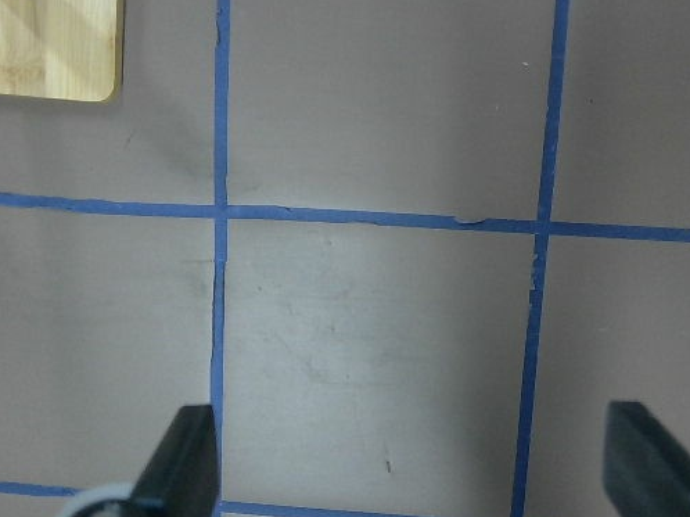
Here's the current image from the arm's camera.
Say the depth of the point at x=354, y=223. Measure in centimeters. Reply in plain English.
Along the camera's viewing axis, the point at x=354, y=223 is 48.5 cm out.
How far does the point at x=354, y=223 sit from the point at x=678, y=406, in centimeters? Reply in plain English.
The straight-line distance between the point at x=678, y=406 and the point at x=354, y=223 is 28.1 cm.
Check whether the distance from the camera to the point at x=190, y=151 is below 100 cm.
Yes.
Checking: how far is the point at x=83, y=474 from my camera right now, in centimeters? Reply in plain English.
The distance from the camera to the point at x=83, y=474 is 53.4 cm.
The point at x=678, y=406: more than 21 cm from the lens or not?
Yes.
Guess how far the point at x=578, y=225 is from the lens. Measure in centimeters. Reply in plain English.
From the viewpoint of this photo, the point at x=578, y=225 is 47.0 cm away.
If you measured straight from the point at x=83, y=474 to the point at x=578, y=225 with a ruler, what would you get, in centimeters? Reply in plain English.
Straight-line distance, the point at x=83, y=474 to the point at x=578, y=225: 43.8 cm.
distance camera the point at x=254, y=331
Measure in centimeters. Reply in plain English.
In this image, the depth of the point at x=254, y=331 is roughly 50.4 cm.
